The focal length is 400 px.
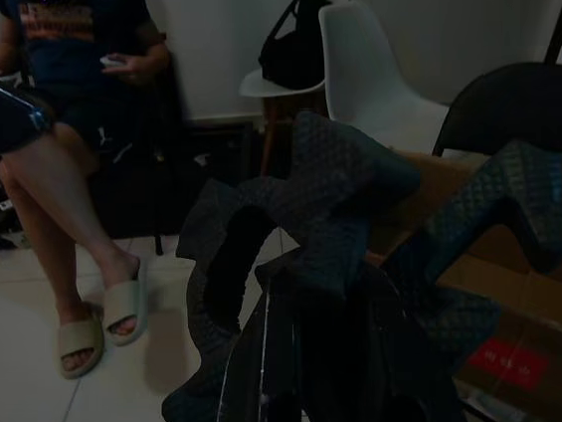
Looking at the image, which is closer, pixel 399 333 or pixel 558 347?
pixel 399 333

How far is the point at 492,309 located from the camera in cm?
9.3

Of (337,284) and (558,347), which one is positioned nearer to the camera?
(337,284)

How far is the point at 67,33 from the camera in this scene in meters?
1.110

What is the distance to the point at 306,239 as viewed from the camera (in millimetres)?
88

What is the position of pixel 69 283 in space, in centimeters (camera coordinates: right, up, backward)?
(-53.6, -18.3, -103.7)

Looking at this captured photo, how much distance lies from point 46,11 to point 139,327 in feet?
2.822

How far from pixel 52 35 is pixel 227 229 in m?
1.256

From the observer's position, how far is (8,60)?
1.237 m

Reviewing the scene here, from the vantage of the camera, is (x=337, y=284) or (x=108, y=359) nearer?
(x=337, y=284)

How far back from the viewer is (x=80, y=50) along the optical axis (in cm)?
112.0

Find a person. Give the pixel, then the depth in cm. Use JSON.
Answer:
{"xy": [75, 131], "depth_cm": 100.1}

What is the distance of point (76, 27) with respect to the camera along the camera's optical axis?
111.0 cm

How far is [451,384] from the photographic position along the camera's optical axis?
0.065 metres

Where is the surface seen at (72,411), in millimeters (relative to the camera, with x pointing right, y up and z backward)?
(-467, -449, -912)

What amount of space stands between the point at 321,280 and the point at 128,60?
123.4cm

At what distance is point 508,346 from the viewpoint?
0.426 metres

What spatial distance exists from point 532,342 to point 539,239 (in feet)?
1.320
